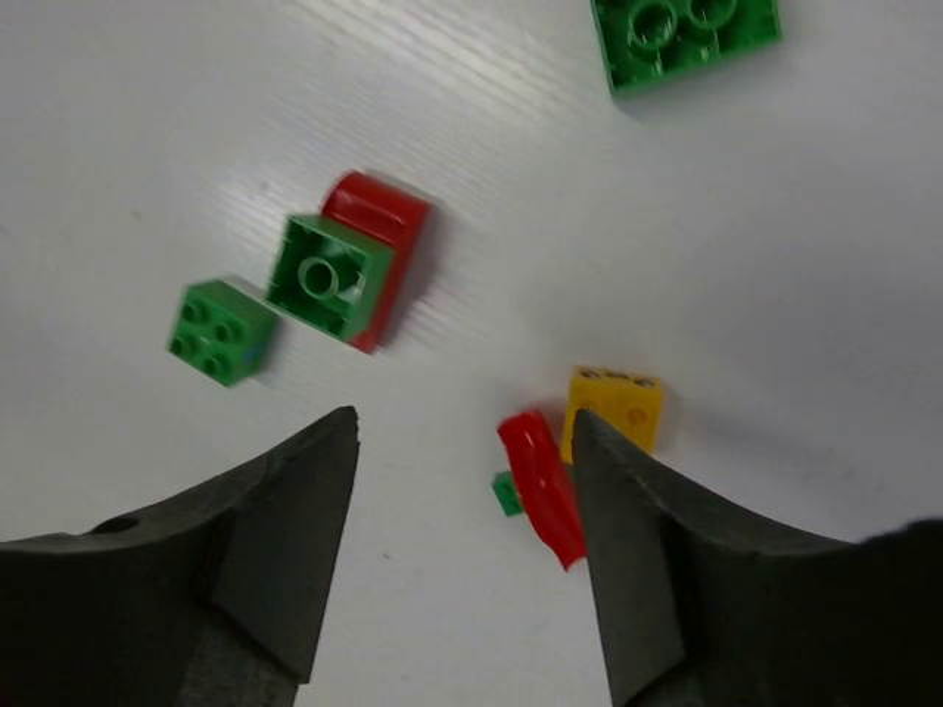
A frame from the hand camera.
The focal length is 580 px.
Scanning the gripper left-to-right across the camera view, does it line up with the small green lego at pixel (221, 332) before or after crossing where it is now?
before
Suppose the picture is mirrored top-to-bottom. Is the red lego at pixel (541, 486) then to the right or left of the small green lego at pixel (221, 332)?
right
